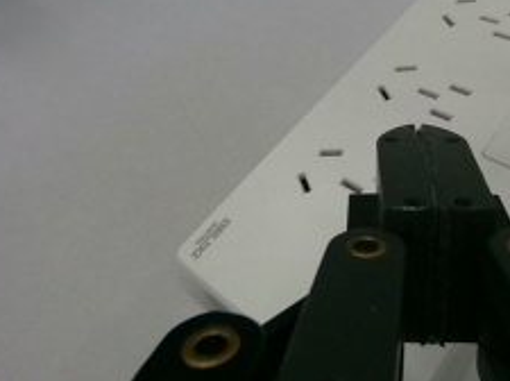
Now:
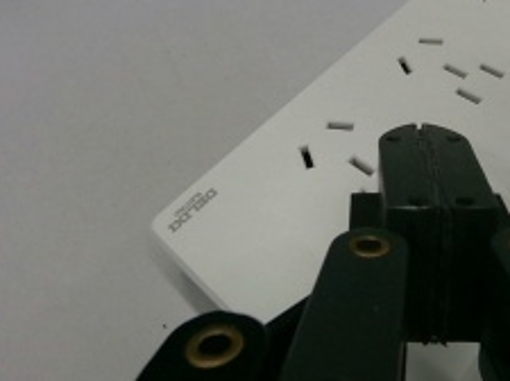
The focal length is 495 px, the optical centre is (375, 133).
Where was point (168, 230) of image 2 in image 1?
[192, 257]
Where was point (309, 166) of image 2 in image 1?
[306, 191]
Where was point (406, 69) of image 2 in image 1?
[386, 96]
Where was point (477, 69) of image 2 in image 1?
[447, 89]
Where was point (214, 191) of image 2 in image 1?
[227, 220]
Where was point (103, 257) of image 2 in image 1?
[138, 287]
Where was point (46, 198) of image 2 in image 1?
[83, 240]
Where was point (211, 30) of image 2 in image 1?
[214, 74]
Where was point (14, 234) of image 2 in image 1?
[59, 275]
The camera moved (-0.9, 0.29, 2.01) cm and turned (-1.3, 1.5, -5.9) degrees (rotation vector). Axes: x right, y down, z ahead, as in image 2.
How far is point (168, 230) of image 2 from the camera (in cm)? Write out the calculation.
In image 1: (192, 257)
Lens distortion: small
With the camera's turn undone = (192, 257) rotated by (1.3, -1.5, 5.9) degrees = (167, 226)
Parallax in y = 226 − 230 = -4 px, too small to triangulate
Depth by eye ≈ 12.4 cm
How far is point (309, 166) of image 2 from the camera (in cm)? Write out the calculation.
In image 1: (306, 191)
Lens distortion: small
With the camera's turn undone = (306, 191) rotated by (1.3, -1.5, 5.9) degrees = (288, 172)
Parallax in x = 288 − 309 = -21 px
Pixels from centre = 288 − 375 = -87 px
Depth = (focal length × move right − pixels from centre × move ahead) ÷ parallax = (495 × (-0.9) − (-87) × 2.01) ÷ (-21) = (-445.5 − (-174.87)) ÷ (-21) = -270.63 ÷ (-21) = 12.9 cm
